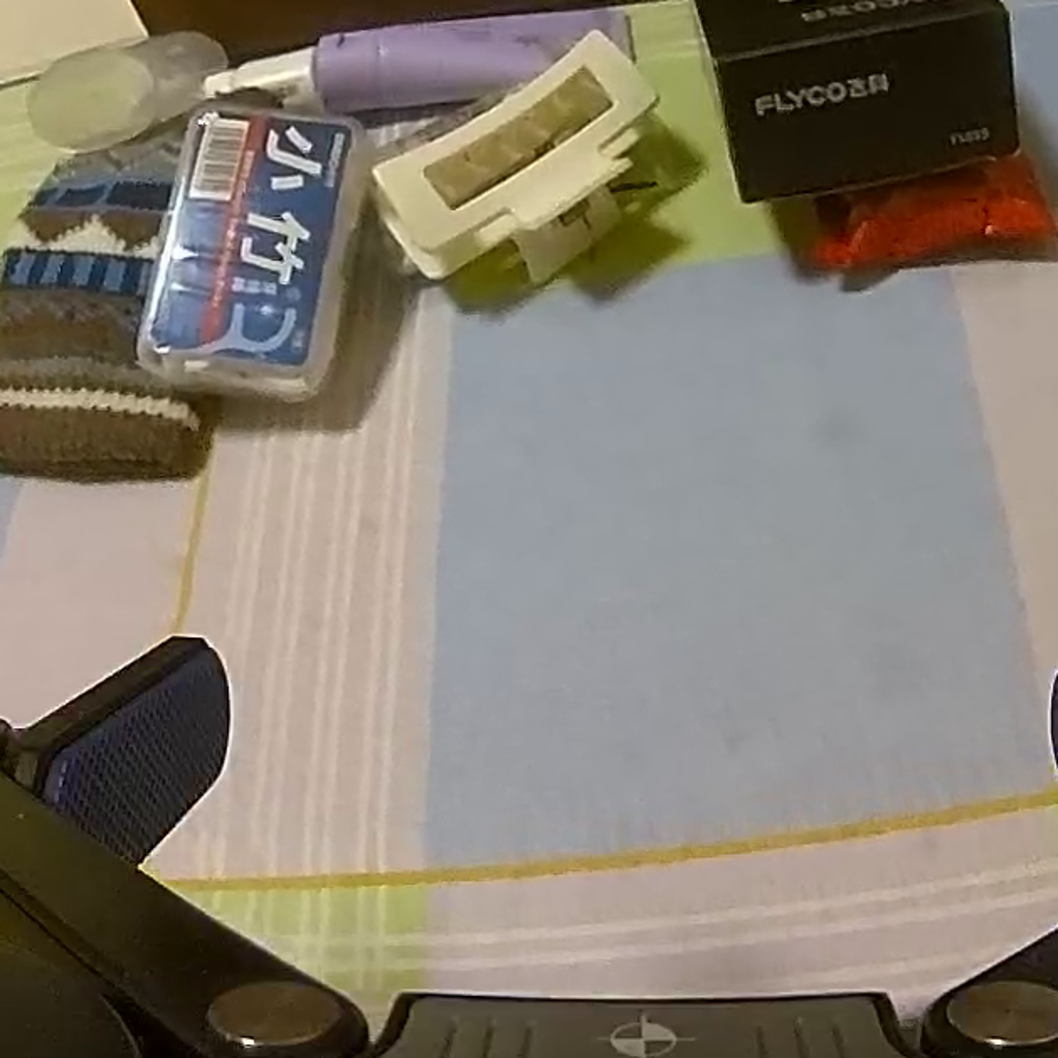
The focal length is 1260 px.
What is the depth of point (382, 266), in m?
0.397
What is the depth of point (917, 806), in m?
0.268
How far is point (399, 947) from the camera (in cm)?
26.6
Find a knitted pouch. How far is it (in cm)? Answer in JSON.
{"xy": [74, 332], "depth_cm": 36.5}
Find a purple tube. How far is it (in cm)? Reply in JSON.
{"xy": [461, 52], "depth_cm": 42.8}
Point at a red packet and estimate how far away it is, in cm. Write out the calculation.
Position in the image: (931, 222)
Endpoints: (806, 254), (1047, 198)
Span in the image = √((1047 - 806)² + (254 - 198)²) = 247 px
True span ≈ 7.2 cm
Distance from the camera = focal length × true span / span in the image = 1260 × 7.2 / 247 = 36.7 cm
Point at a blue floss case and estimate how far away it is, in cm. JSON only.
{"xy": [248, 254], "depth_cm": 34.9}
